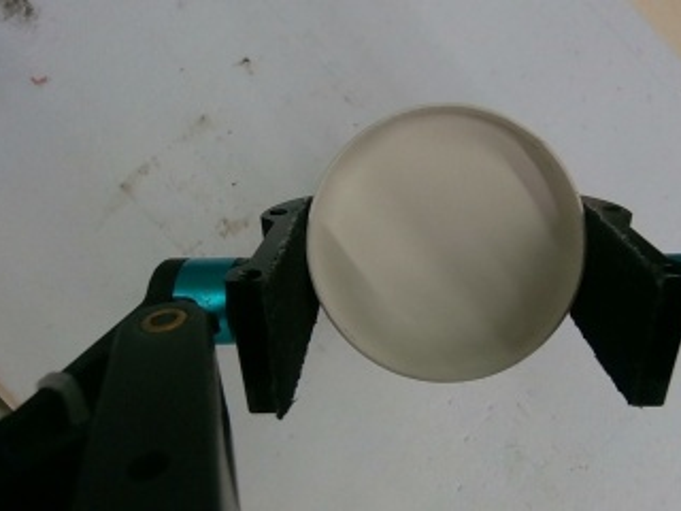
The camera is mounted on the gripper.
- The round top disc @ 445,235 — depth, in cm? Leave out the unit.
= 10
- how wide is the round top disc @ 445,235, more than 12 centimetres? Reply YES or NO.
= NO.
